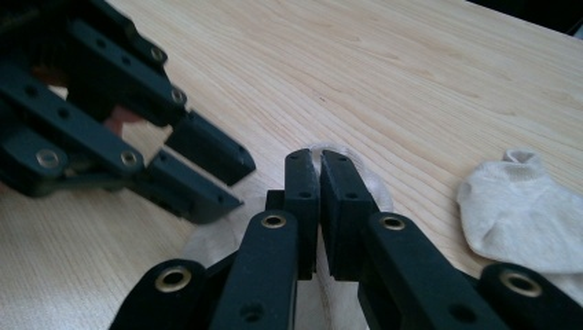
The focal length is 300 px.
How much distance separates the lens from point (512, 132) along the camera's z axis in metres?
0.240

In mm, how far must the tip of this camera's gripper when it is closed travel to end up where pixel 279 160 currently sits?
92

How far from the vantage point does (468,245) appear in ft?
0.555

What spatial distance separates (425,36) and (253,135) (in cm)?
26.1

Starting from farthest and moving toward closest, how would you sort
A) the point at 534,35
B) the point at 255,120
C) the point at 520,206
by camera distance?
1. the point at 534,35
2. the point at 255,120
3. the point at 520,206

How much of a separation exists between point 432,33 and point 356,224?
363 millimetres

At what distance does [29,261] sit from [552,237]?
264 millimetres

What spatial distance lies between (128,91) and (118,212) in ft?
0.248

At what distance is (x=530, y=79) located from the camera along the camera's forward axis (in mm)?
300

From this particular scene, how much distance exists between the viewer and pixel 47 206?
166mm

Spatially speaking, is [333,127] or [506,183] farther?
[333,127]

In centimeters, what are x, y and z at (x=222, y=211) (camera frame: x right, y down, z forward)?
(-3.0, 2.0, 12.9)

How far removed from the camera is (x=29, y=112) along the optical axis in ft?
0.294

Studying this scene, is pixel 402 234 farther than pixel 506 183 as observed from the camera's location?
No

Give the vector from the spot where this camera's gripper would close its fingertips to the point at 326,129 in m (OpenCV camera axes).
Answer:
(0.018, -0.033, 0.114)

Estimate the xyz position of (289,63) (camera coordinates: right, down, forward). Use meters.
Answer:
(-0.001, -0.096, 0.285)

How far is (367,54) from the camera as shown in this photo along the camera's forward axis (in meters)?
0.308

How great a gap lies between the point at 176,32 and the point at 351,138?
222 millimetres

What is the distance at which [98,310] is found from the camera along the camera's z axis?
13.4 centimetres

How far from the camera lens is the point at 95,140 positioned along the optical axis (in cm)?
9.7

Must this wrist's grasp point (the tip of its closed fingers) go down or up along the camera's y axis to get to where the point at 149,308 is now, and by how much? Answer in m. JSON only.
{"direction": "down", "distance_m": 0.018}

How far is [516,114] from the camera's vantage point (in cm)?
25.7

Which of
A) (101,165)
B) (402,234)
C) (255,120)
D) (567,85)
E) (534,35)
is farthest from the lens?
(534,35)

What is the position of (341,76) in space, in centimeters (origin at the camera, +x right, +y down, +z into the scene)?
(4.7, -8.2, 27.7)

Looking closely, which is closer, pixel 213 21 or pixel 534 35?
pixel 213 21

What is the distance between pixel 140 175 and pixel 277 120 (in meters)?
0.131

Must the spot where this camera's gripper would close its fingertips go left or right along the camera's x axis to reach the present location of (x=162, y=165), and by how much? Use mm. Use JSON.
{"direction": "left", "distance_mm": 56}
